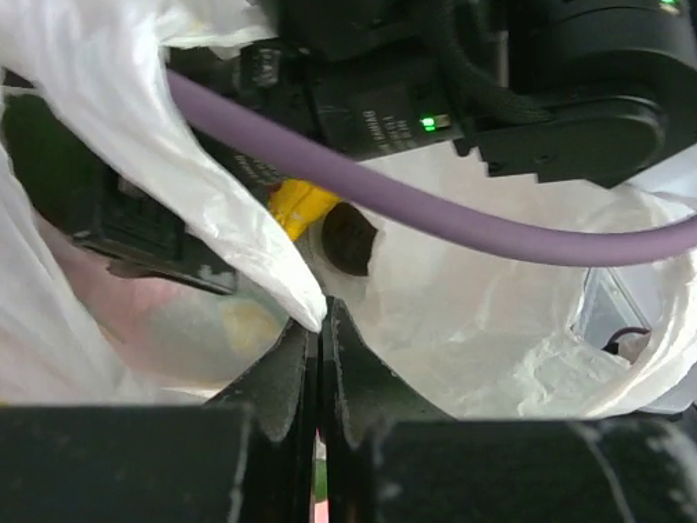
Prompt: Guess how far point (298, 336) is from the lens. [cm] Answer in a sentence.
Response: Measured from the camera, point (298, 336) is 11.5 cm away.

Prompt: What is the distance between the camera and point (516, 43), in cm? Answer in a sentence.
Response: Looking through the camera, point (516, 43) is about 16.6 cm away.

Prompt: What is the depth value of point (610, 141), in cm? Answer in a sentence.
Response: In camera coordinates, point (610, 141) has a depth of 16.4 cm.

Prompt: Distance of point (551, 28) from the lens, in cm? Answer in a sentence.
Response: In camera coordinates, point (551, 28) has a depth of 15.8 cm.

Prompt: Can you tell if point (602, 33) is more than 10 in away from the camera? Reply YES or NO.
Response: NO.

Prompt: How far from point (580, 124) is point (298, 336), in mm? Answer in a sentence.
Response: A straight line from point (298, 336) to point (580, 124) would be 105 mm long.

